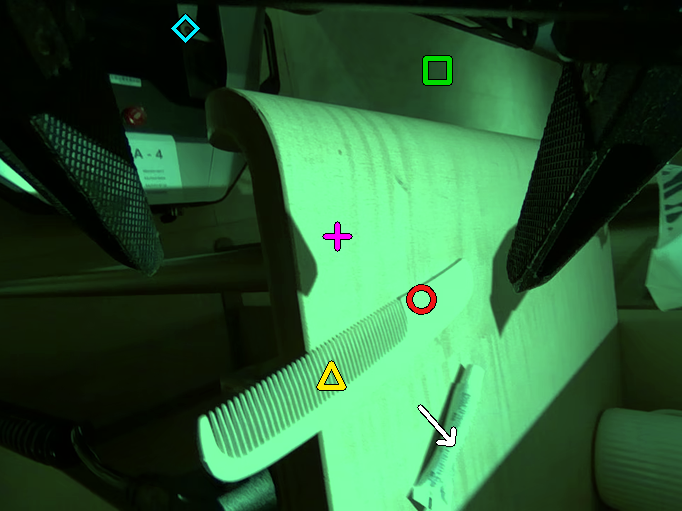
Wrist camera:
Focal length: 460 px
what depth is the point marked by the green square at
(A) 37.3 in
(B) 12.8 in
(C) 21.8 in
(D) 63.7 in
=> (D) 63.7 in
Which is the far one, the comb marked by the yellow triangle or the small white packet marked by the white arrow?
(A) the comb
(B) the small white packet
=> (B) the small white packet
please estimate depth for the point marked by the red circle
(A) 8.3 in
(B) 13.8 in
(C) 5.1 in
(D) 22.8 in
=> (A) 8.3 in
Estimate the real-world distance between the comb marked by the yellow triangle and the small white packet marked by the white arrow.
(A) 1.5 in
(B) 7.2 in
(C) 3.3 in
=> (C) 3.3 in
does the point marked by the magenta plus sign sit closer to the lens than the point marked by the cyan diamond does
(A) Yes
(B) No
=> (A) Yes
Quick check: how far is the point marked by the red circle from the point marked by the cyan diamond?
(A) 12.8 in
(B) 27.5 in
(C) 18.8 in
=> (B) 27.5 in
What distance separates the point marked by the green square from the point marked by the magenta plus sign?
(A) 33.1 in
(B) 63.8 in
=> (B) 63.8 in
